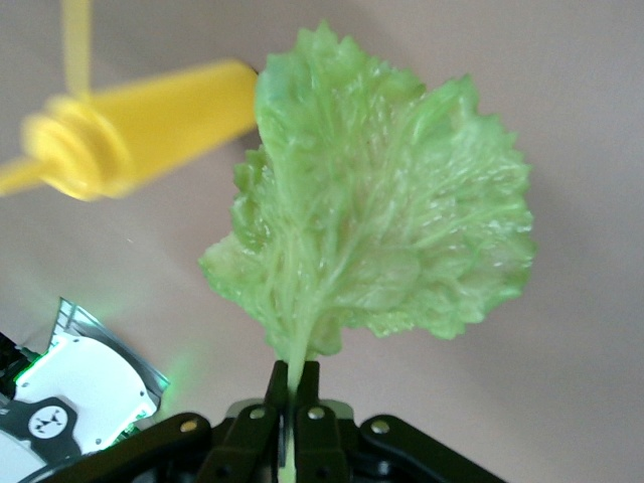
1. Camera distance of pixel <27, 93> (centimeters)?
About 36.3 centimeters.
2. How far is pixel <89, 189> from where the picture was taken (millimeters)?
About 165 millimeters.
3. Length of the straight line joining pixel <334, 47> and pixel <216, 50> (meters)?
About 0.184 meters.
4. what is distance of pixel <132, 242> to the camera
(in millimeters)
About 421 millimeters.
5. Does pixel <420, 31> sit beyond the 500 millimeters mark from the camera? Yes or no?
No.
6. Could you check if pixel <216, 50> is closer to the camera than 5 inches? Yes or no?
No.
